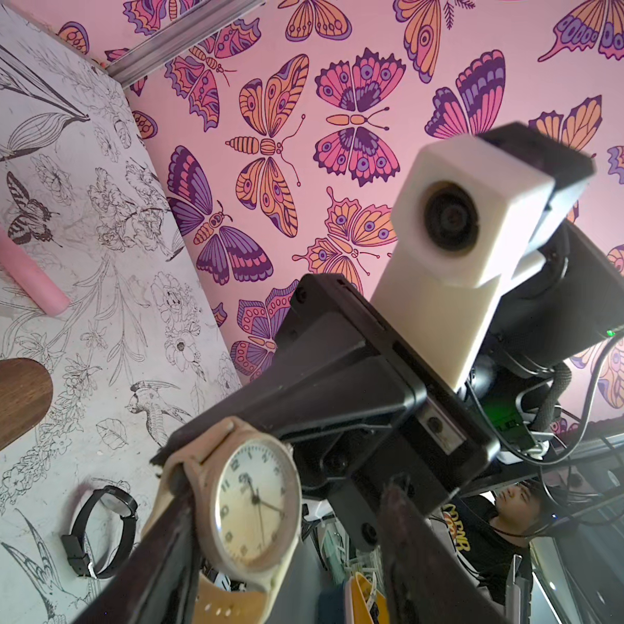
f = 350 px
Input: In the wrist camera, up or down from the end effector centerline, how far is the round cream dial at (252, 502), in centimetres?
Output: Up: 0.4 centimeters.
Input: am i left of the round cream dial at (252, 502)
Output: No.
